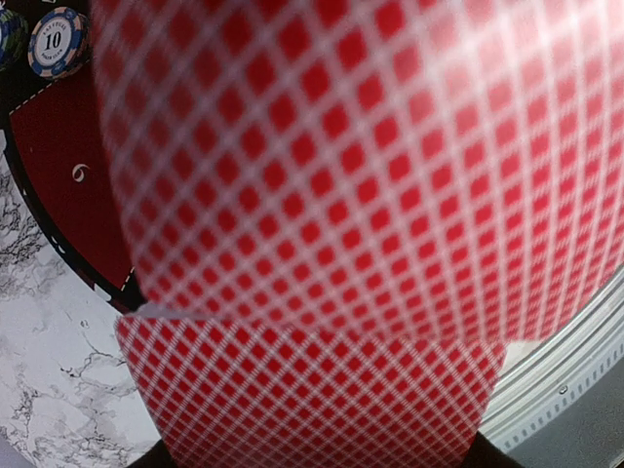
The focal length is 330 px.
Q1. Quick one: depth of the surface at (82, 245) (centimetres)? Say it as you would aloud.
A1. Seventeen centimetres

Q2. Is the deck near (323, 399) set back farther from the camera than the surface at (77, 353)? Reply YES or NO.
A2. NO

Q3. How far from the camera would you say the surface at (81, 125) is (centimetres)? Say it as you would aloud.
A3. Fifteen centimetres

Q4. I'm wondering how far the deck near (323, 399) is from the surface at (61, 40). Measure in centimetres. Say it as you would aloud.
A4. Twenty centimetres

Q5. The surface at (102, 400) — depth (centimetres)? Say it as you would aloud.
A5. Twenty-one centimetres

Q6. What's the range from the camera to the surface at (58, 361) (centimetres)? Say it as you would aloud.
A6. Nineteen centimetres

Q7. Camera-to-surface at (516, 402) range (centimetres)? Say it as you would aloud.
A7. Twenty-three centimetres

